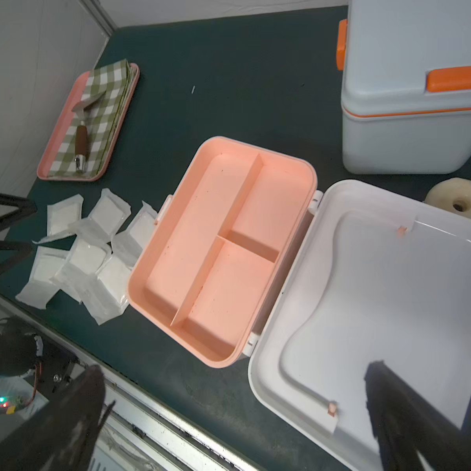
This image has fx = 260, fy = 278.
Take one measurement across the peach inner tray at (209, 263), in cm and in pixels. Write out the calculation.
Actual size ≈ 22.2 cm
Edge pixels: (177, 341), (267, 150)
Size in pixels = √((267 - 177)² + (341 - 150)²) = 211 px
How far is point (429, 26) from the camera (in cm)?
26.2
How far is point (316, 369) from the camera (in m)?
0.249
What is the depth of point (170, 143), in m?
0.546
